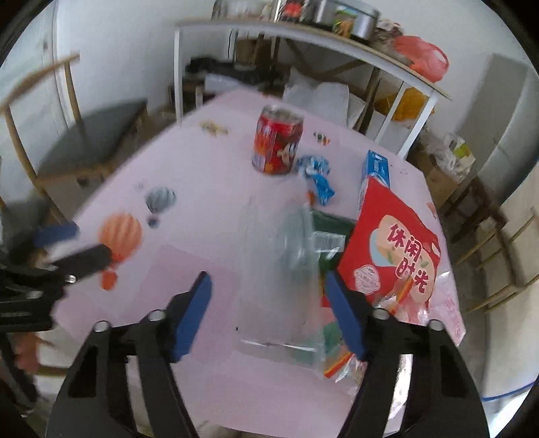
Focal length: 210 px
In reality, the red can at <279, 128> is 6 centimetres wide.
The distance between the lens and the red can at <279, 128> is 25 centimetres.
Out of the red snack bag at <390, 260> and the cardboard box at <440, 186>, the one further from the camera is the cardboard box.
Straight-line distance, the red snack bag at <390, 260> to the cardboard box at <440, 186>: 144 centimetres.
